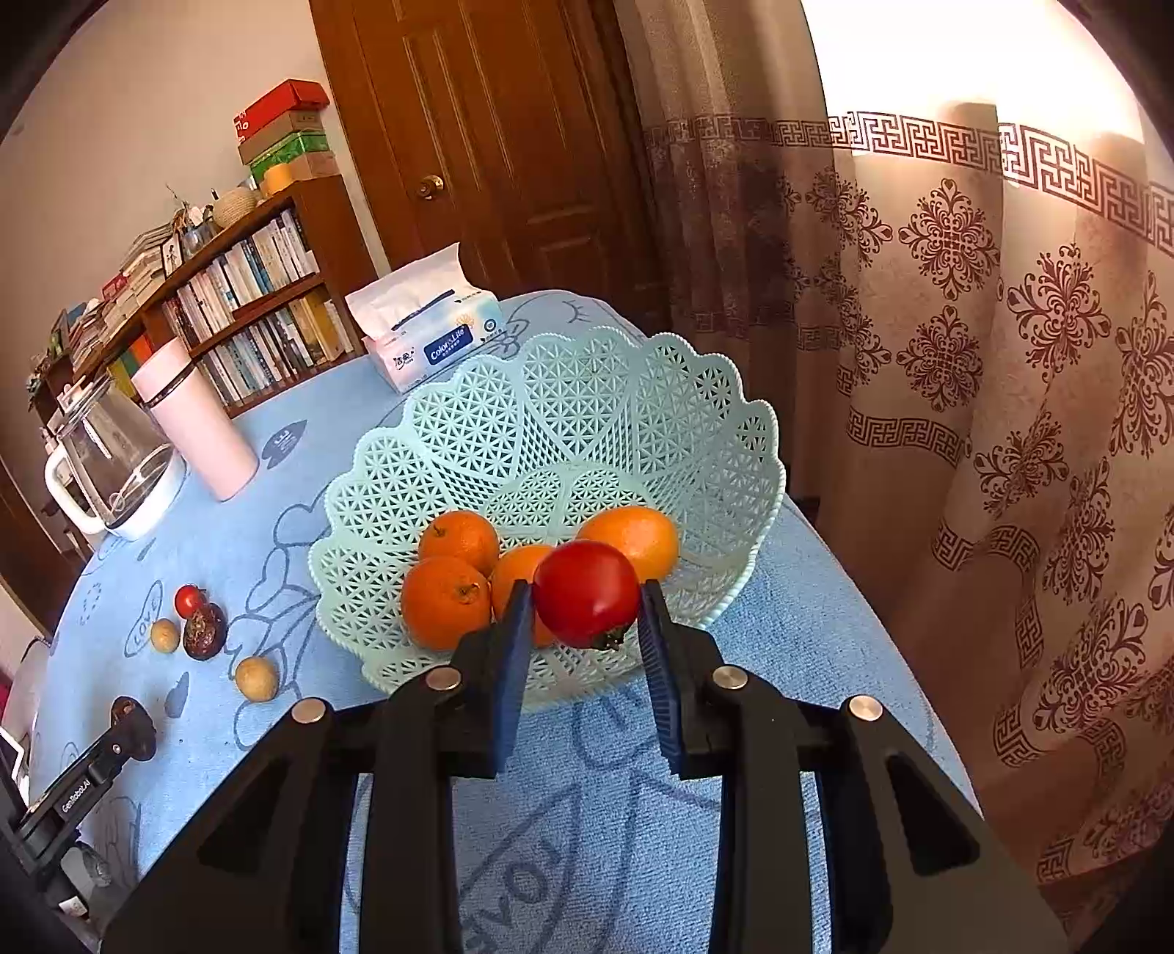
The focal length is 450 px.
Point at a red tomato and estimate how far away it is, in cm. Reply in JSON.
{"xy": [585, 584], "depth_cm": 11.0}
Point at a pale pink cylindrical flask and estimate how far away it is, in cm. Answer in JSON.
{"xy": [210, 448], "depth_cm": 31.4}
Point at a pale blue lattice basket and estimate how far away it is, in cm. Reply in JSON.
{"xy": [560, 432], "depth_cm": 26.7}
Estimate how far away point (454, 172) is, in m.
0.970
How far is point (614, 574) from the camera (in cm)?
11.2
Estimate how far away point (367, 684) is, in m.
0.181
